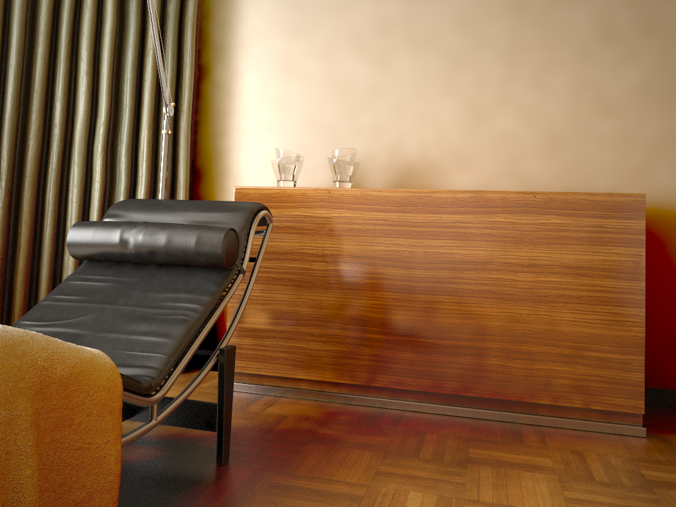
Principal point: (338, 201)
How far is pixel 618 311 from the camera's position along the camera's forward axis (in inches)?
85.8

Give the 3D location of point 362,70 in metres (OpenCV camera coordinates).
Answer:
(0.13, -0.66, 2.96)

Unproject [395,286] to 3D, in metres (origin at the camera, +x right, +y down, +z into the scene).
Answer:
(0.23, 0.35, 2.39)

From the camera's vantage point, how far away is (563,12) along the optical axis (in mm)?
2738

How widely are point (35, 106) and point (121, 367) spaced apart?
5.36 ft

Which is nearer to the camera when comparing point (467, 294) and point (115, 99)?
point (467, 294)

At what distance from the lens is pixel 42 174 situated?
271 centimetres

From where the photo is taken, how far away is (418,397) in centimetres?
236

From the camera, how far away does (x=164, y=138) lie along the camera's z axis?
94.5 inches

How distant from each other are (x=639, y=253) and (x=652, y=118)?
0.76 m

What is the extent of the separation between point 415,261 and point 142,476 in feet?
4.14

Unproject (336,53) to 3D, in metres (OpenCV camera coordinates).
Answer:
(-0.01, -0.76, 3.00)

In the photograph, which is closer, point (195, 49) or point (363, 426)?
point (363, 426)

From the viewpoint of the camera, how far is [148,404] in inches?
53.9

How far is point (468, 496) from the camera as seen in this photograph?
1.57 meters

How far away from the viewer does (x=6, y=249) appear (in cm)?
254

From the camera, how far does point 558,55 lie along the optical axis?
2.73 metres

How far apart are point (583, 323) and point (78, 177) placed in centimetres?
226

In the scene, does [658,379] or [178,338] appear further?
[658,379]

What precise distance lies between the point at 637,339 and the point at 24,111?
8.96 ft

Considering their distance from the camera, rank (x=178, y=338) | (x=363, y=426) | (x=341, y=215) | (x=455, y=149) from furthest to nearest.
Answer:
(x=455, y=149) → (x=341, y=215) → (x=363, y=426) → (x=178, y=338)

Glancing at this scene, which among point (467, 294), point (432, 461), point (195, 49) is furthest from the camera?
point (195, 49)

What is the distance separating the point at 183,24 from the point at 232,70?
338 mm
